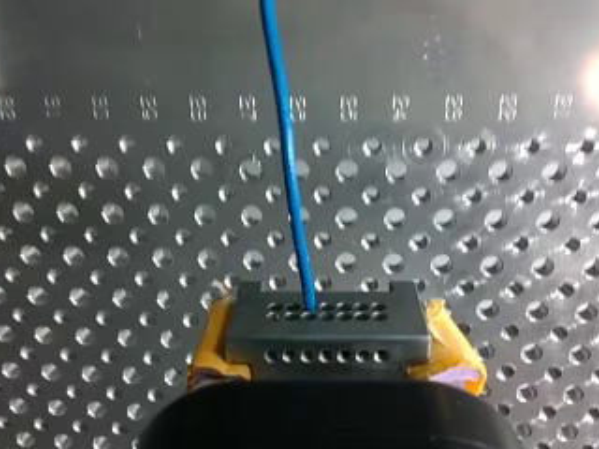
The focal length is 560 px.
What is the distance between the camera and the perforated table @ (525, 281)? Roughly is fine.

23 cm

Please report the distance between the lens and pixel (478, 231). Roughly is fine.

23 cm

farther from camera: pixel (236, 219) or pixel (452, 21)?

pixel (236, 219)

